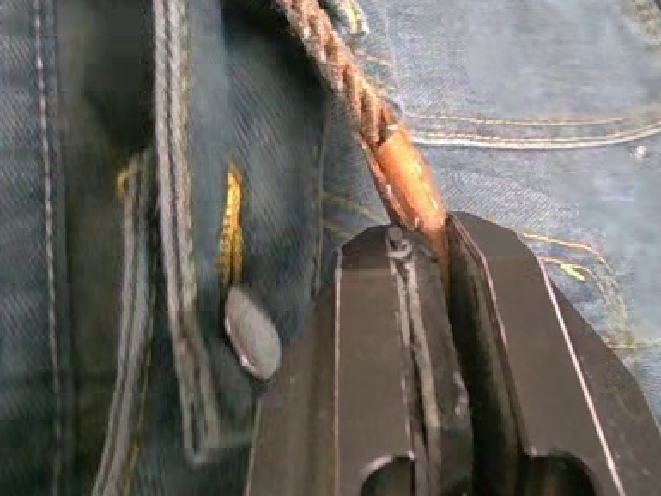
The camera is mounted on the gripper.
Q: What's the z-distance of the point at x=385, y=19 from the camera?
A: Approximately 18.2 centimeters.
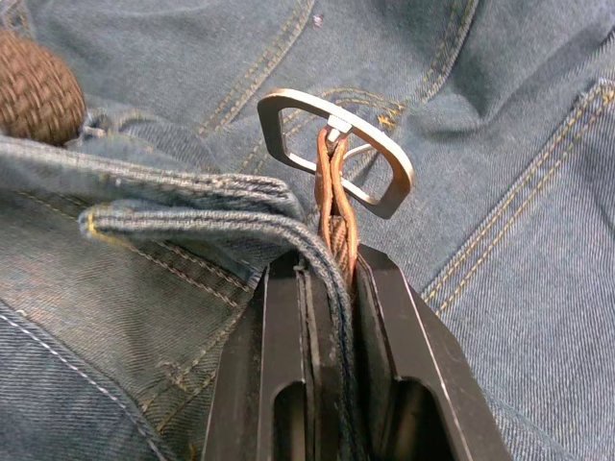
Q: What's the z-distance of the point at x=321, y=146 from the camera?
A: Approximately 9.0 centimeters.
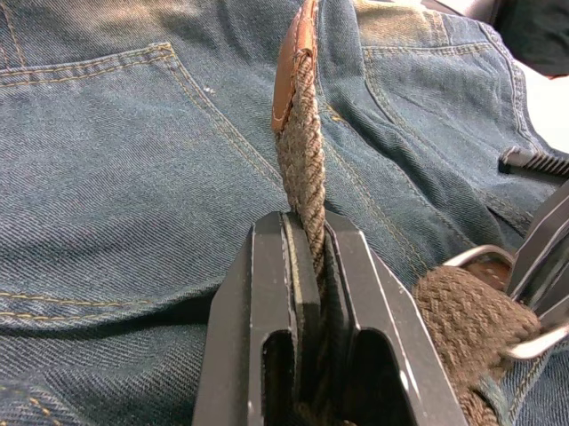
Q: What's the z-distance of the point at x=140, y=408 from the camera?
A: Approximately 8.2 centimeters.
